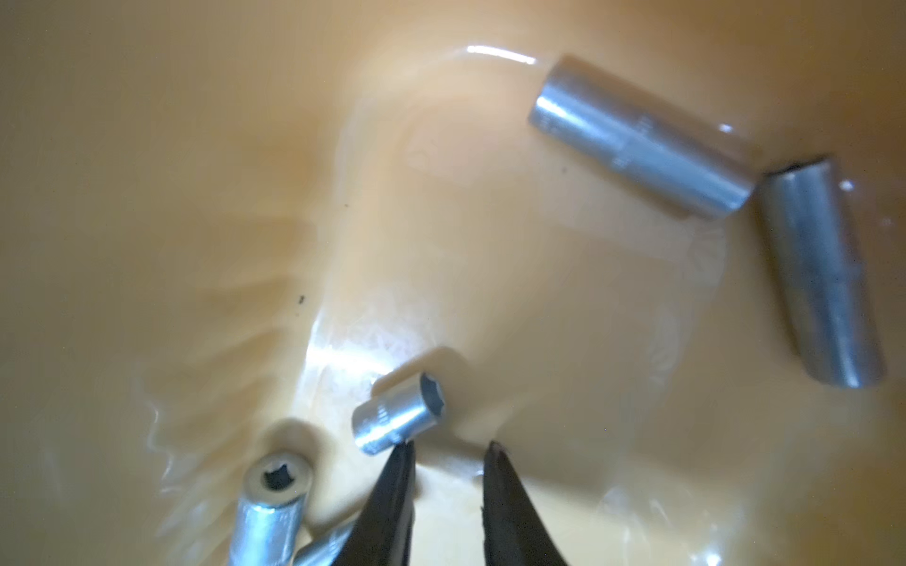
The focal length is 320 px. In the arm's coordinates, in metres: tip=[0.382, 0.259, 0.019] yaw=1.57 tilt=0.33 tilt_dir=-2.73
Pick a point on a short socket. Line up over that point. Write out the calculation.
Short socket: pixel (399, 416)
Going straight down, the gripper lands at: (448, 456)
Offset right in the image: about -0.013 m
Offset up in the image: about 0.016 m
Image right, in the arm's axes = (cos(yaw), sin(yaw)) = (cos(1.57), sin(1.57)) = (0.001, 1.000)
Image up, in the arm's axes = (-sin(yaw), cos(yaw)) = (-1.000, 0.001)
Move = offset right * image right + offset up * image up = -0.013 * (0.001, 1.000) + 0.016 * (-1.000, 0.001) = (-0.016, -0.013) m
Target = tip + move = (0.382, 0.259) + (-0.016, -0.013) = (0.366, 0.246) m
Distance to move = sqrt((-0.016)^2 + (-0.013)^2) = 0.021 m
Lined up already (within 0.02 m)? 0.021 >= 0.02, so no
